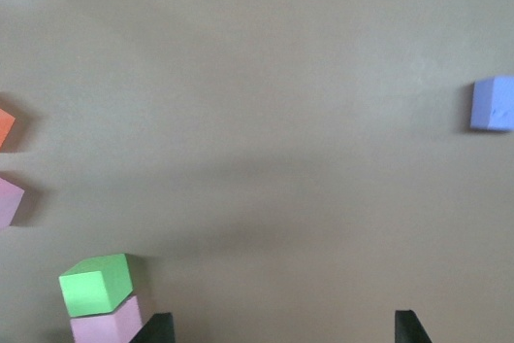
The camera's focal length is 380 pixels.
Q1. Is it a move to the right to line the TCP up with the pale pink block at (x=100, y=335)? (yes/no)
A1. no

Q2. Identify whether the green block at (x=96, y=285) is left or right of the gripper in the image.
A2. left

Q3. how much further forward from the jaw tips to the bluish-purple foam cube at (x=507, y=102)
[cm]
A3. 27.4

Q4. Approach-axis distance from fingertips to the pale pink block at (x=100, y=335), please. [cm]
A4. 29.5

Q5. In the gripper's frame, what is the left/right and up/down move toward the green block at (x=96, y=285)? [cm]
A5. left: 26.0 / down: 11.0

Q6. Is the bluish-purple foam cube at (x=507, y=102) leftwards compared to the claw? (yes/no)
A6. no

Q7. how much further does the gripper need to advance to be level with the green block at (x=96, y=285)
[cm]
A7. 30.2

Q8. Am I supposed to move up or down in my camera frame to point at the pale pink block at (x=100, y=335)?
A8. down

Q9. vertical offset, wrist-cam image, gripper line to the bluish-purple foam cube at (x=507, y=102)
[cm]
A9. up: 11.6

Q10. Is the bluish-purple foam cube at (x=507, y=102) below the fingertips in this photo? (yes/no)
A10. no

